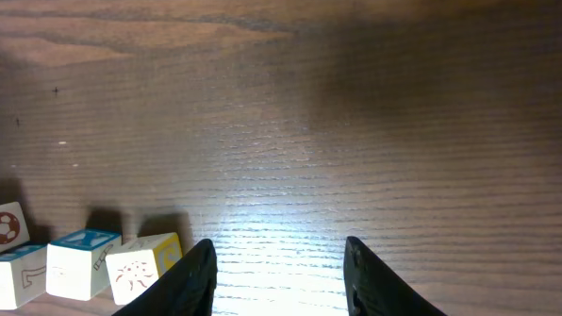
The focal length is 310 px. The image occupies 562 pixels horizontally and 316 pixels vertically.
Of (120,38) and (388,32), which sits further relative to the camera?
(120,38)

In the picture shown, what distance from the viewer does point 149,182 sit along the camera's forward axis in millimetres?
197

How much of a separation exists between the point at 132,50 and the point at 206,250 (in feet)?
0.527

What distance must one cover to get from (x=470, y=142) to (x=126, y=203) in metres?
0.212

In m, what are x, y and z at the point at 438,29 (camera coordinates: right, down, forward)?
(0.085, -0.070, 0.166)

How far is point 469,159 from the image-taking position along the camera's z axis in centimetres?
16.9

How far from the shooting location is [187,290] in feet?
0.221

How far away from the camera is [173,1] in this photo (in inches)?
7.27

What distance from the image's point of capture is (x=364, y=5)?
0.170 meters

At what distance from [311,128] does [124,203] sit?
132 mm

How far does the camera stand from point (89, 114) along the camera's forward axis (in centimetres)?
19.9

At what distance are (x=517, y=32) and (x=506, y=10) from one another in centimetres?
1.3

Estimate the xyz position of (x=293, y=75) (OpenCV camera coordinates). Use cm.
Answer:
(0.7, -4.8, 17.8)

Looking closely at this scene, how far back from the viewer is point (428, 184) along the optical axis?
17.3 centimetres

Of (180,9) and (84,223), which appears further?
(84,223)

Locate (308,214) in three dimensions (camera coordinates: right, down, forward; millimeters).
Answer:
(16, 34, 184)

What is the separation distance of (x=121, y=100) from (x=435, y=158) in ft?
0.639

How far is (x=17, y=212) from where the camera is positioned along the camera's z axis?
0.209 metres

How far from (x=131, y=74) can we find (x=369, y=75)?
5.80 inches

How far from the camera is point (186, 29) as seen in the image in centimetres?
18.5
